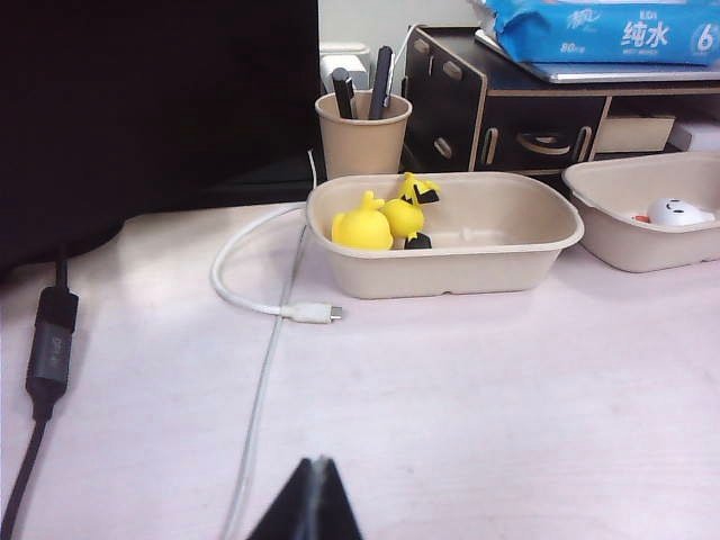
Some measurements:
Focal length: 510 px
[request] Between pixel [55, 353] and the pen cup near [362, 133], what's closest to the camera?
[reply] pixel [55, 353]
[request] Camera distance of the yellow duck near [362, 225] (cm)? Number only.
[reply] 33.0
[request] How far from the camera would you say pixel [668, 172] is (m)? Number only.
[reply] 0.439
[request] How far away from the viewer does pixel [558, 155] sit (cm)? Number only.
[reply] 40.6
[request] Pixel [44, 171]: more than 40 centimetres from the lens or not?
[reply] Nope
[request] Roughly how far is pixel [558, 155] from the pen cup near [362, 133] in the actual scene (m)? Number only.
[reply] 0.159
